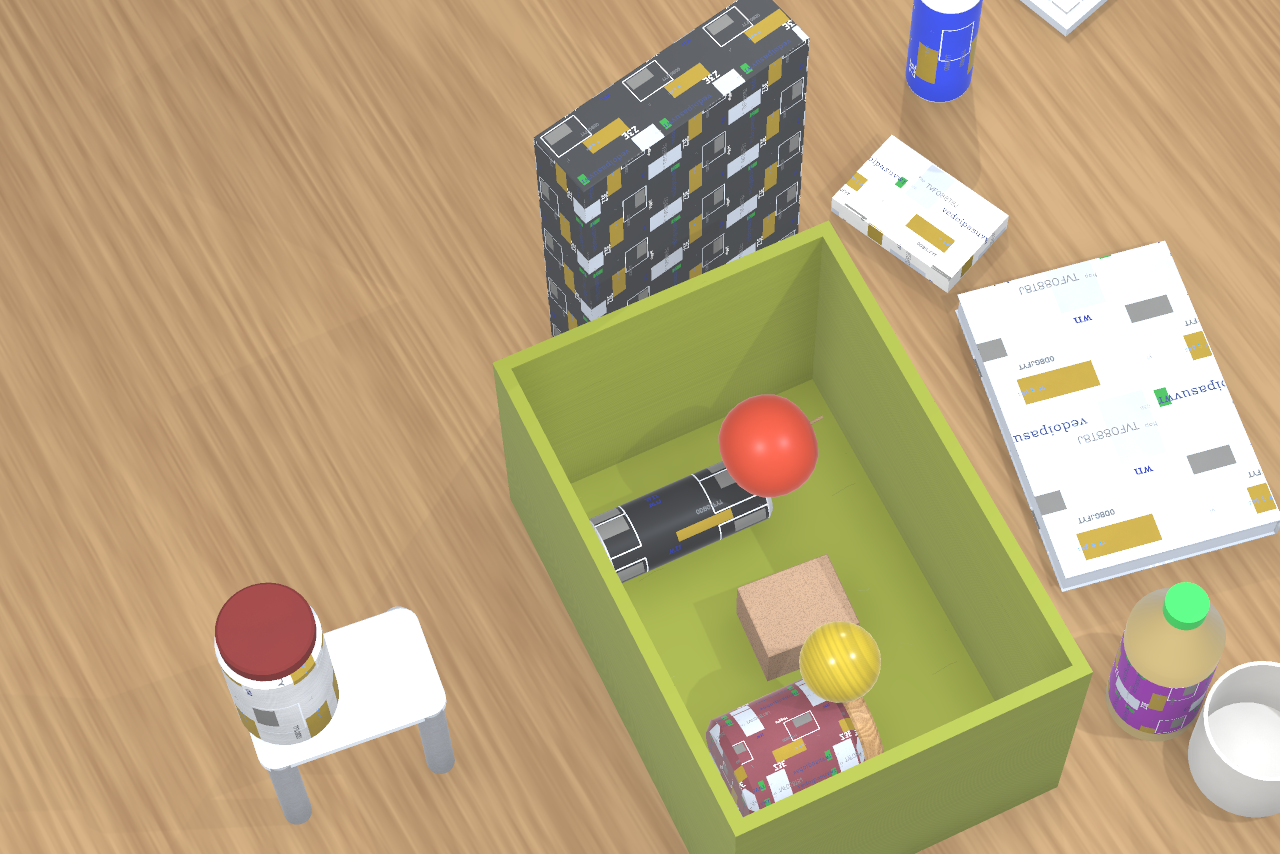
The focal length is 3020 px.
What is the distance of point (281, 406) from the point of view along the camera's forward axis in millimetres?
2316

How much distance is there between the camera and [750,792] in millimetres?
2090

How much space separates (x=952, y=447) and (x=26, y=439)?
730 millimetres

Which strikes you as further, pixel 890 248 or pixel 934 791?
pixel 890 248

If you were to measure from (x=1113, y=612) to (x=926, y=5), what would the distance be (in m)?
0.487

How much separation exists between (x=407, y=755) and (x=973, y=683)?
415 millimetres

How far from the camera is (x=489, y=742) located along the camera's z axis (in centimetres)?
219.0

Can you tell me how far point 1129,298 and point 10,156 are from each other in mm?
895

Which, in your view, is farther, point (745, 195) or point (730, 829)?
point (745, 195)

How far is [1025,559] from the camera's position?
2.007m

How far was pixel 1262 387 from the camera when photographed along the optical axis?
230.8 centimetres

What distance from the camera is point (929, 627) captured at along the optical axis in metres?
2.221

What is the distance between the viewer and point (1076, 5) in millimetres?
2450

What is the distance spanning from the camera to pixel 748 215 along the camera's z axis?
2271mm

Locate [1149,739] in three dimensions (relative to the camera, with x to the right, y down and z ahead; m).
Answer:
(0.368, 0.226, 2.178)

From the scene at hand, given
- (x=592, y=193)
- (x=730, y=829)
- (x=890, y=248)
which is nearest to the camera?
(x=730, y=829)

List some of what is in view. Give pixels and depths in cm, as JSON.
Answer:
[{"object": "bottle", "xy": [1165, 662], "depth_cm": 206.7}, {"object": "box", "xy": [919, 213], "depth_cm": 235.7}]

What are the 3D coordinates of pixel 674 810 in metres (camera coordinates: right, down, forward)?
(0.024, 0.271, 2.131)
